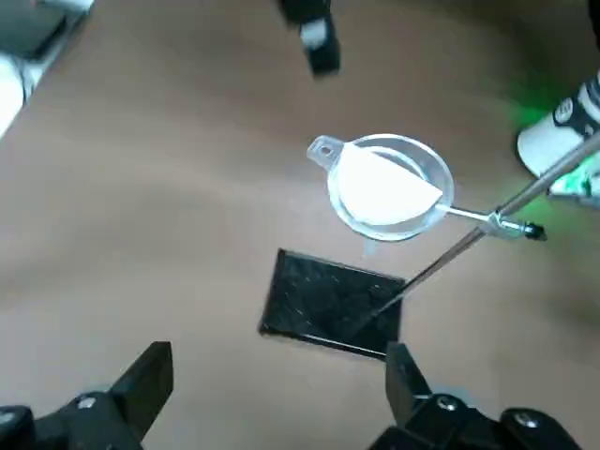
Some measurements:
Q1. Could you estimate how far the point at <494, 316> is from the camera?
A. 1.081m
B. 0.588m
A1. B. 0.588m

Q2. Determine the distance from the white folded filter cone at <382, 183> to the point at <354, 371>.
A. 0.139m
B. 0.354m
C. 0.222m
D. 0.087m
A2. B. 0.354m

Q3. Hey, which is nearer the camera, the white folded filter cone at <382, 183> or the point at <156, 209>?
A. the white folded filter cone at <382, 183>
B. the point at <156, 209>
A3. A. the white folded filter cone at <382, 183>

Q4. What's the depth of the point at <354, 371> in this frame?
A. 0.527m
B. 0.257m
C. 0.756m
D. 0.368m
A4. A. 0.527m

Q5. Say whether the point at <63, 106> sits closer to the lens than the point at <493, 405> does.
A. No
B. Yes
A5. A. No

Q6. depth of the point at <445, 151>
A. 0.722m
B. 1.571m
A6. A. 0.722m

